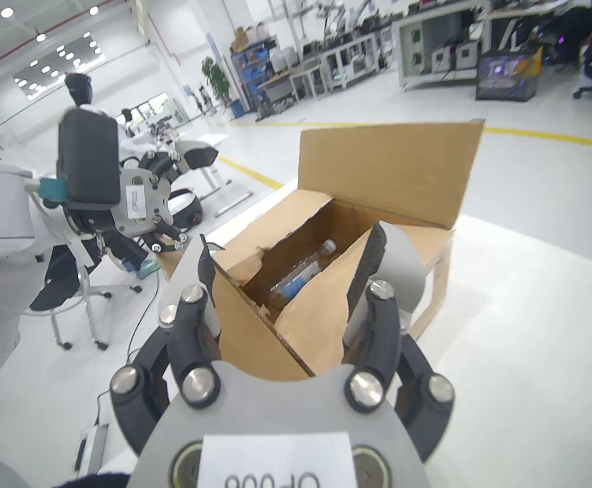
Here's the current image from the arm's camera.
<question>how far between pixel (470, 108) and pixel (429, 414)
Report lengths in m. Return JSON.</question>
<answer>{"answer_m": 2.95}</answer>
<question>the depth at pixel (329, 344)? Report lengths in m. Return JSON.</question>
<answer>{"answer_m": 0.22}</answer>
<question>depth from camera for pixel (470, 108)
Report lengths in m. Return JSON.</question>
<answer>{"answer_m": 1.99}</answer>
